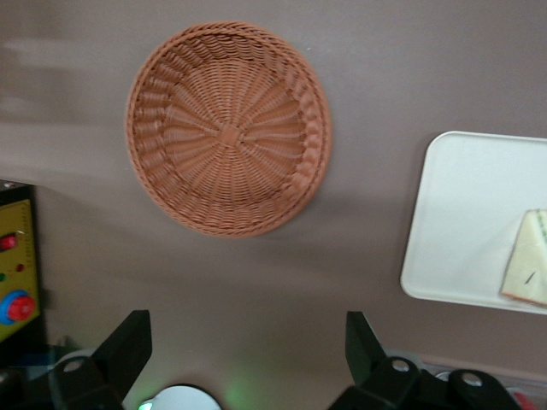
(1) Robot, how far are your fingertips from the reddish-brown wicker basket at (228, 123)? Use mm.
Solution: 378 mm.
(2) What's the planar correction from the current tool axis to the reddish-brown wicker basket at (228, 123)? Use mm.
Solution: 56 mm to the left; 123 mm up.
